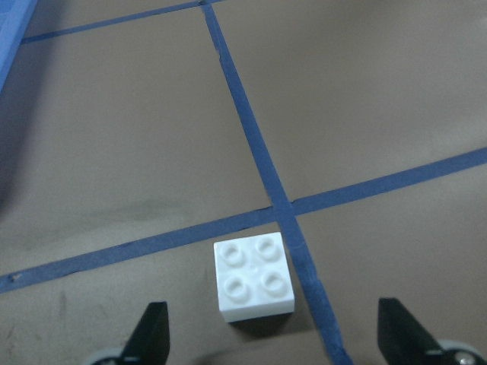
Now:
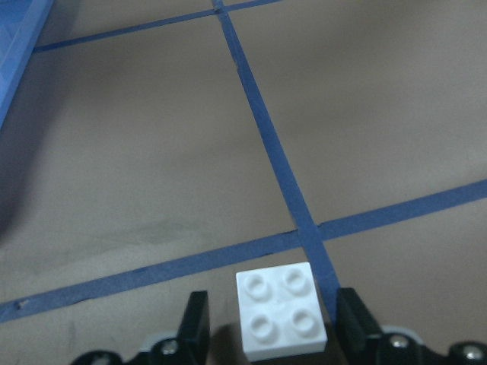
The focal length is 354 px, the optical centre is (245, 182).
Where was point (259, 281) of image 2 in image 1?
[234, 249]
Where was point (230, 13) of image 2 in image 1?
[213, 5]
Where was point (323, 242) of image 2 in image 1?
[296, 216]
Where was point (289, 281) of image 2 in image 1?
[261, 249]
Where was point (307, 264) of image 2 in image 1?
[278, 234]
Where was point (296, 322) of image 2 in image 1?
[267, 283]
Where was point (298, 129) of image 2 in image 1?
[276, 115]
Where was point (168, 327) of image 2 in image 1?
[152, 294]
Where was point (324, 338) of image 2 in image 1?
[292, 297]
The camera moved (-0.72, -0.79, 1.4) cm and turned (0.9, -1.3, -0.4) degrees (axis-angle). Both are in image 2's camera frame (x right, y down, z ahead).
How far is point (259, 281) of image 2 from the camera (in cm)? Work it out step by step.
Match in image 1: (234, 249)
Lens distortion: small
With the camera's turn undone = (234, 249) rotated by (-0.9, 1.3, 0.4) degrees = (242, 255)
Shift in y = 255 - 281 = -26 px
Pixels from centre = 255 - 182 = 73 px
Depth = (focal length * move down - pixels from centre * move ahead) / shift = (354 * (-0.79) - 73 * 1.4) / (-26) = (-279.66 - 102.2) / (-26) = -381.86 / (-26) = 14.7 cm
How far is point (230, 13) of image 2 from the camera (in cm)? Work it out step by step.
Match in image 1: (213, 5)
Lens distortion: small
With the camera's turn undone = (213, 5) rotated by (-0.9, 1.3, 0.4) degrees = (223, 12)
Shift in x = 223 - 230 = -7 px, too small to triangulate
Depth: about 32.4 cm
